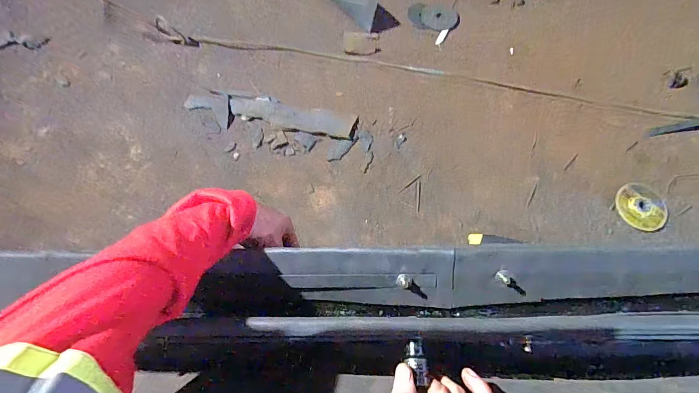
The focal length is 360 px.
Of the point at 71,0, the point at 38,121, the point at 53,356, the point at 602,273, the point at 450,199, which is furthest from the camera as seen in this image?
the point at 71,0

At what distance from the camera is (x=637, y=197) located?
694 millimetres

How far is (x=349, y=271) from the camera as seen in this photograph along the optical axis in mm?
393

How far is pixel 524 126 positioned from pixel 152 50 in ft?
2.837

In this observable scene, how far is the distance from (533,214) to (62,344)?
723 mm

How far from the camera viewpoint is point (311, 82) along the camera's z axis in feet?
2.698

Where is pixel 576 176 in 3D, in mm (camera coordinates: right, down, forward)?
(452, -39, 724)

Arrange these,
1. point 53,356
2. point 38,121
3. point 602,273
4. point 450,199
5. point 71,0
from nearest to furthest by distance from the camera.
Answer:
point 53,356 < point 602,273 < point 450,199 < point 38,121 < point 71,0

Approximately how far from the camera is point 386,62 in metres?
0.822

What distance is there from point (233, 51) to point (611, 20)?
3.005 feet

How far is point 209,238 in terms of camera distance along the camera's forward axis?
0.349m

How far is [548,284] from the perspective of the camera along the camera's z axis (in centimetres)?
38.8

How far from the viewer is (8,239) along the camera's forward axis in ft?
2.345

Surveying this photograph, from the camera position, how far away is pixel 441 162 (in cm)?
74.7

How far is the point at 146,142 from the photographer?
78.2 cm

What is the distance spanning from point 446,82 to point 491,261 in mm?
540

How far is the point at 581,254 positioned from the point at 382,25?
0.690 m

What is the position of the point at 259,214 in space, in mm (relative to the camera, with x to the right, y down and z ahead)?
(-103, 21, 415)

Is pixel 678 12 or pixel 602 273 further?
pixel 678 12

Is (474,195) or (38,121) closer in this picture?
(474,195)

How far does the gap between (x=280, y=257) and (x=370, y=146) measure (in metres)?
0.424

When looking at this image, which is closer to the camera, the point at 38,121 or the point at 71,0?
the point at 38,121

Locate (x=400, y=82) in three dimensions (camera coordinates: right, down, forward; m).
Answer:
(0.114, -0.252, 0.805)
